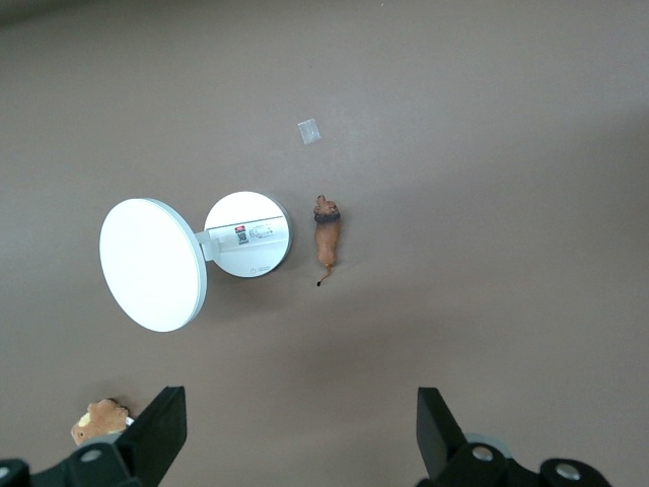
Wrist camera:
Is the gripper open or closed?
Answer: The gripper is open.
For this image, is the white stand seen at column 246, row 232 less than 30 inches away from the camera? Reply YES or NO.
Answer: YES
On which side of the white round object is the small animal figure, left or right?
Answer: Right
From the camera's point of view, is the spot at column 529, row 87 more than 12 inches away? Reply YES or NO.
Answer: YES
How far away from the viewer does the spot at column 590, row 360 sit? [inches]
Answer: Estimated at 22.2 inches.
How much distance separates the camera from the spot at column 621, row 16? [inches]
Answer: Somewhere near 20.1 inches.
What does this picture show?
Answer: A robot gripper's dark fingers are above a plain greyish surface with a white object made of two joined discs, a small brown animal figure, a small clear piece and part of a tan plush toy.
